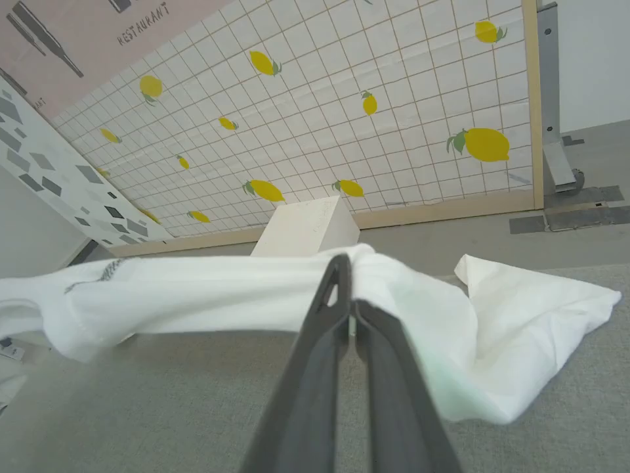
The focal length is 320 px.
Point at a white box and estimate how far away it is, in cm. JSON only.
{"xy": [308, 227], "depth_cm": 83.3}
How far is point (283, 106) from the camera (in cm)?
72.1
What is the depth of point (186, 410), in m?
0.30
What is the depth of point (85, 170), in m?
1.09
